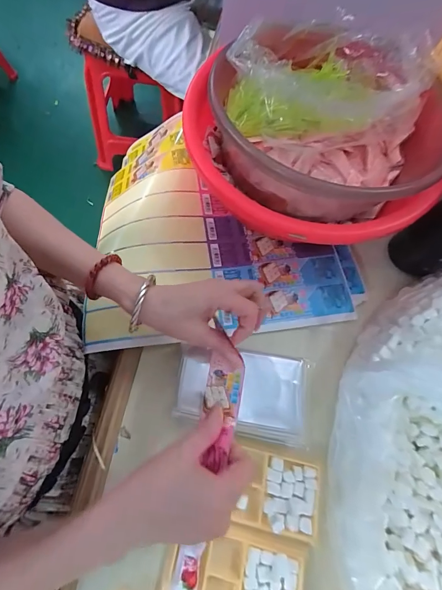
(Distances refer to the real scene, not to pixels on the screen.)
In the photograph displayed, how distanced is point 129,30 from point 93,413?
806 millimetres

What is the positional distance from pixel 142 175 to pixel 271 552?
488 mm

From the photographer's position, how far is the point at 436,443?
40.3 centimetres

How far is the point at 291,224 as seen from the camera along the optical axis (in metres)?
0.347

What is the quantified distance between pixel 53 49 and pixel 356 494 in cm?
210.7

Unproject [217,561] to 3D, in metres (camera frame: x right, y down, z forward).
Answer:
(-0.009, 0.258, 0.367)

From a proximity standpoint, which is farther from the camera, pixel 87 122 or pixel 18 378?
pixel 87 122

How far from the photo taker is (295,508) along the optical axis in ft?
1.273

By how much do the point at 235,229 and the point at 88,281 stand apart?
230 millimetres

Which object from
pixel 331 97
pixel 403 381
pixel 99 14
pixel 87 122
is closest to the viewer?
pixel 403 381

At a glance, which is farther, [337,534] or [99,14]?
[99,14]

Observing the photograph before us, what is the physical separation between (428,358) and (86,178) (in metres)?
1.316

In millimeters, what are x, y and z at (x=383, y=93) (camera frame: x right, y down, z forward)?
(190, -244, 386)

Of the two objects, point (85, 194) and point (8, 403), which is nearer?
point (8, 403)

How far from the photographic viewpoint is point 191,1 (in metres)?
0.731

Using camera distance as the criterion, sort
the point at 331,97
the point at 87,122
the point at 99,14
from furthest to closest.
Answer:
1. the point at 87,122
2. the point at 99,14
3. the point at 331,97

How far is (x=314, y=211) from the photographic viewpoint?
1.337 feet

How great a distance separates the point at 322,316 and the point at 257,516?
0.758 feet

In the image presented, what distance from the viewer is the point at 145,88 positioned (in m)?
1.209

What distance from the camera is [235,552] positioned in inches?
14.63

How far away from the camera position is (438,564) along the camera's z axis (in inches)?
14.70

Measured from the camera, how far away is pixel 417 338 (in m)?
0.378

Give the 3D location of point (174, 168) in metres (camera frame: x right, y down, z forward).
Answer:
(-0.073, -0.196, 0.467)
